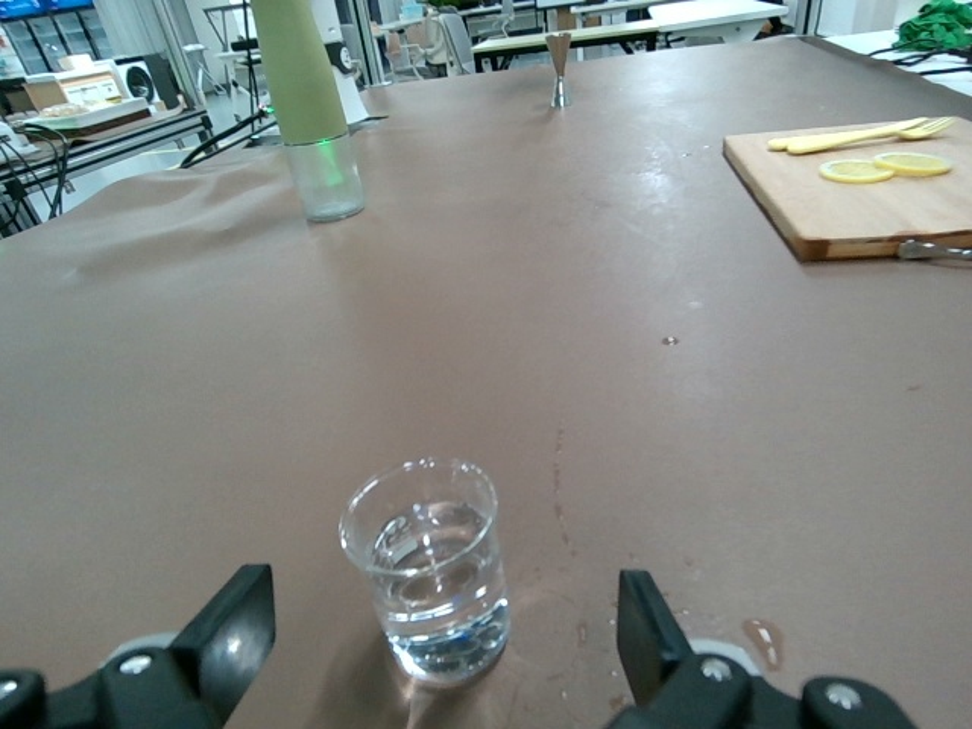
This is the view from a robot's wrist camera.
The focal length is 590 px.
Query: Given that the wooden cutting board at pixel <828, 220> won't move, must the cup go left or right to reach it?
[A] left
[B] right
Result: [B]
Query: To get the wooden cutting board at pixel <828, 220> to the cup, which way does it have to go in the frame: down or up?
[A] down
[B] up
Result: [A]
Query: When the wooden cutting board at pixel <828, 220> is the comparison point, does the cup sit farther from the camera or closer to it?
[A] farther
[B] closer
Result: [B]
